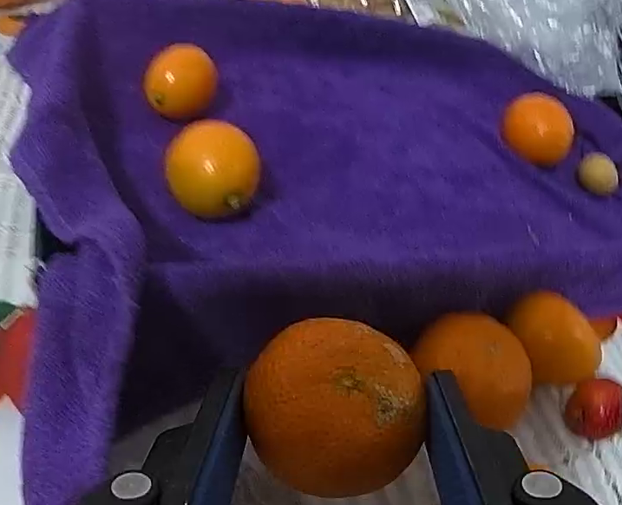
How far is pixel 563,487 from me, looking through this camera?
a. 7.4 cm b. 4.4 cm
a

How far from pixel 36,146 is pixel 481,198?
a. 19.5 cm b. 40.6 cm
a

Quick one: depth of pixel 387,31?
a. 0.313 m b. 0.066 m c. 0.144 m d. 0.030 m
a

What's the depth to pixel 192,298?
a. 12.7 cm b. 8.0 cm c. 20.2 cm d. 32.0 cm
a

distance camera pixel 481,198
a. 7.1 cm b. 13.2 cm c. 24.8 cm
c

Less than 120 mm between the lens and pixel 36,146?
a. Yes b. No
b

